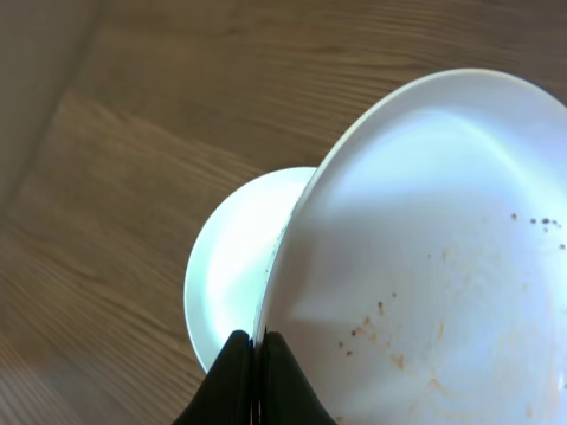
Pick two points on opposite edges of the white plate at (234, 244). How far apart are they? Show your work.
True span ≈ 15.4 cm
Edges: (197, 356), (267, 174)
Apparent span = √((267 - 197)² + (356 - 174)²) = 195 px
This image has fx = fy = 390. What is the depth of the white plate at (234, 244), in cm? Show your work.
Distance = focal length · true span / apparent span = 390 · 15.4 / 195 = 30.8 cm
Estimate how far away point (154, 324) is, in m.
0.344
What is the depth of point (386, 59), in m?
0.310
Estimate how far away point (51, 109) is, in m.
0.474
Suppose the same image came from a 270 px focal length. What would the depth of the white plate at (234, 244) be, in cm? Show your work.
Distance = focal length · true span / apparent span = 270 · 15.4 / 195 = 21.3 cm
